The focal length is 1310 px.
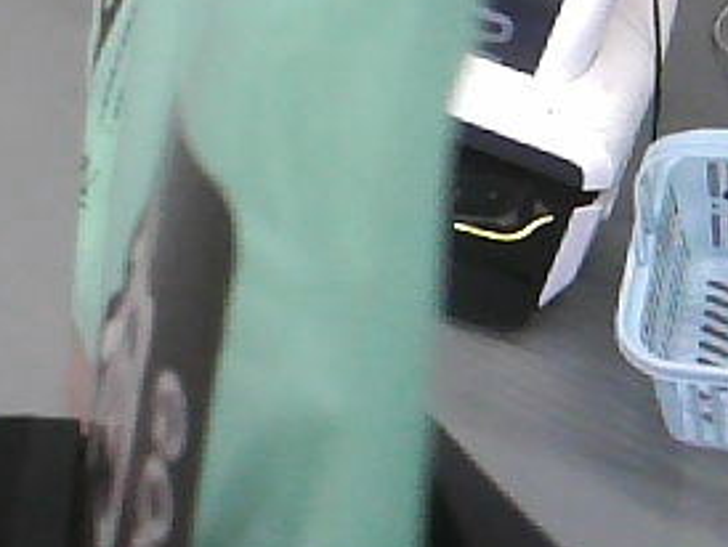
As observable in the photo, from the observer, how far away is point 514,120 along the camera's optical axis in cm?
142.0

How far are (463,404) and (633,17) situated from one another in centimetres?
47.2

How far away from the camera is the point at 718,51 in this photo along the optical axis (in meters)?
2.030

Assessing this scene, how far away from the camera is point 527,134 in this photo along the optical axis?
55.66 inches

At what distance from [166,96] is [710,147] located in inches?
52.74

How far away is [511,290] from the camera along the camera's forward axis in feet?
4.939

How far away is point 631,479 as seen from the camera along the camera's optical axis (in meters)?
1.491

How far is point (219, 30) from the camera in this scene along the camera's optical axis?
0.276ft

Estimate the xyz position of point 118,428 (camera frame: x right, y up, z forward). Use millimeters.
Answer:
(-18, -12, 98)

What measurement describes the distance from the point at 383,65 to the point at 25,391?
1388mm

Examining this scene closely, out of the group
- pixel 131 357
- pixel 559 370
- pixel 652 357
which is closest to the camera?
pixel 131 357

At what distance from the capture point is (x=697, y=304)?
1455 millimetres

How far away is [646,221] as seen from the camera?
1.433 m

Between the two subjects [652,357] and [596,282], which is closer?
[652,357]

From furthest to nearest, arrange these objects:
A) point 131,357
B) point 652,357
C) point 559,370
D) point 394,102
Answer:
point 559,370 > point 652,357 > point 131,357 > point 394,102

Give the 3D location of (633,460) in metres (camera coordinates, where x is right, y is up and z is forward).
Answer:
(0.286, -0.200, 1.508)

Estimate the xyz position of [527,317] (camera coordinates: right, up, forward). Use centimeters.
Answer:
(18.1, -4.8, 153.5)

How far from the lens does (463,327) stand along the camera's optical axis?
62.24 inches

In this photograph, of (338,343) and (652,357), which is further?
(652,357)

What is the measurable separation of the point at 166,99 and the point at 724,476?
58.87 inches

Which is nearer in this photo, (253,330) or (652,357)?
(253,330)

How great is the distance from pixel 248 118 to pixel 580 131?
1.369m
